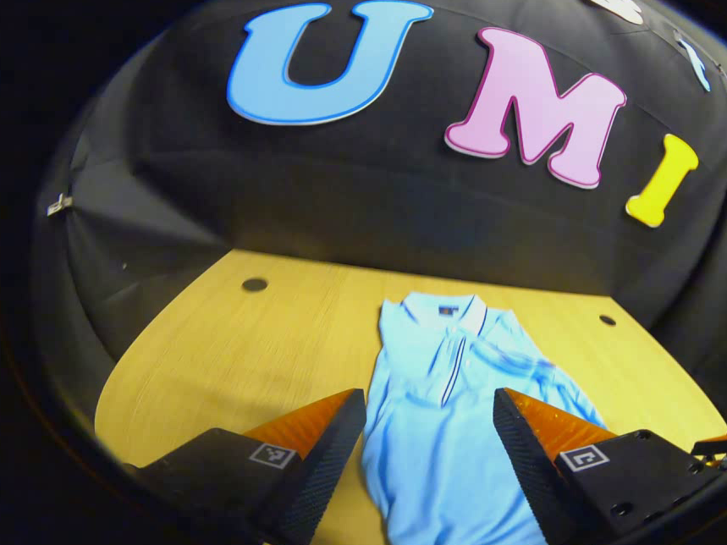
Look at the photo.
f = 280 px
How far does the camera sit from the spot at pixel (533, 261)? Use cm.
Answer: 53.6 centimeters
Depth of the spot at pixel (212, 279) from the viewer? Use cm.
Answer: 51.5 centimeters
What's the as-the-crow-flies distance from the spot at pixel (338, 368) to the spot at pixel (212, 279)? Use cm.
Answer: 35.7 centimeters
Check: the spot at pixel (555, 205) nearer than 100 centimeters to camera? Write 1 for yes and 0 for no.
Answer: 1
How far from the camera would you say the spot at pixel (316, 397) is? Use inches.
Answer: 11.5 inches
